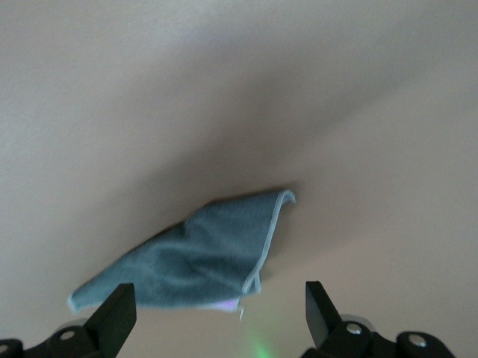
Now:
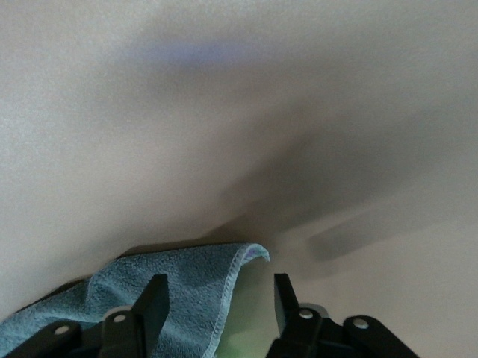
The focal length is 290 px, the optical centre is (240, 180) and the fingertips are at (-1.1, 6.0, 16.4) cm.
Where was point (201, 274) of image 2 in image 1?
[258, 211]
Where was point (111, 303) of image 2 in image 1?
[203, 234]
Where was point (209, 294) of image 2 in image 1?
[262, 223]
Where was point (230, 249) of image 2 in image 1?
[274, 194]
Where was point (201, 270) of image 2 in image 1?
[257, 209]
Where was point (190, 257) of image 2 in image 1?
[250, 202]
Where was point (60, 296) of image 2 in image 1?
[167, 234]
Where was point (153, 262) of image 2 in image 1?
[228, 206]
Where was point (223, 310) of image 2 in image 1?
[270, 232]
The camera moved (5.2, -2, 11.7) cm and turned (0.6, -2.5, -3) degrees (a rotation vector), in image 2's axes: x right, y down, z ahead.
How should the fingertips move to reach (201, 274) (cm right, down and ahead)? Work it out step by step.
Match in image 1: (258, 211)
Lens distortion: small
Without the rotation = (258, 211) rotated by (-0.6, 2.5, 3) degrees = (269, 215)
Shift in x = 269 − 201 = 68 px
Pixels from centre = 269 − 240 = 29 px
Depth = (focal length × move right − pixels from centre × move ahead) / shift = (290 × 5.2 − 29 × 11.7) / 68 = (1508 − 339.3) / 68 = 1168.7 / 68 = 17.2 cm
Right of the camera = (x − centre x) × depth / focal length = (201 − 240) × 17.2 / 290 = -2.3 cm
Down from the camera = (y − centre y) × depth / focal length = (274 − 180) × 17.2 / 290 = 5.6 cm
Offset = (right, down, depth) − fingertips = (-2.3, 5.6, 17.2) − (-1.1, 6.0, 16.4) = (-1.2, -0.4, 0.8) cm
Between the fingers? maybe
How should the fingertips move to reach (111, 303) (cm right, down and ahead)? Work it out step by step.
Match in image 1: (203, 234)
Lens distortion: small
Without the rotation = (203, 234) rotated by (-0.6, 2.5, 3) degrees = (213, 235)
Shift in x = 213 − 111 = 102 px
Pixels from centre = 213 − 240 = -27 px
Depth = (focal length × move right − pixels from centre × move ahead) / shift = (290 × 5.2 − (-27) × 11.7) / 102 = (1508 − (-315.9)) / 102 = 1823.9 / 102 = 17.9 cm
Right of the camera ≈ -8.1 cm
Down from the camera ≈ 7.7 cm
Offset = (right, down, depth) − fingertips = (-8.1, 7.7, 17.9) − (-1.1, 6.0, 16.4) = (-7.0, 1.7, 1.5) cm
Between the fingers? no
